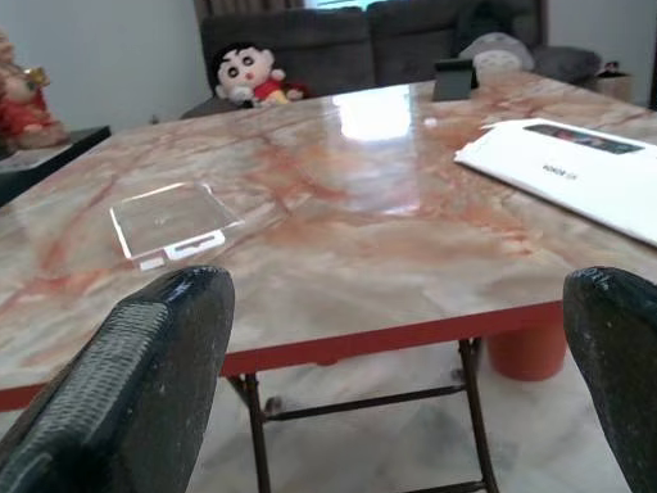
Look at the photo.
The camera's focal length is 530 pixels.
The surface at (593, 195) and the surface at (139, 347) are forty-two centimetres apart.
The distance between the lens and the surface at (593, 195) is forty-one centimetres.
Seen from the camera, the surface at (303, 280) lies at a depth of thirty-eight centimetres.
